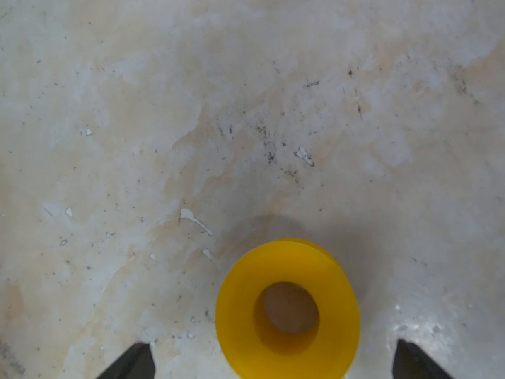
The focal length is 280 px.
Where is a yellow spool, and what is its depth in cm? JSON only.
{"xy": [290, 365], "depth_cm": 10.9}
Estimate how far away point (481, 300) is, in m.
0.123
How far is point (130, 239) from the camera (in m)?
0.151
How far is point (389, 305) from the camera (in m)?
0.128
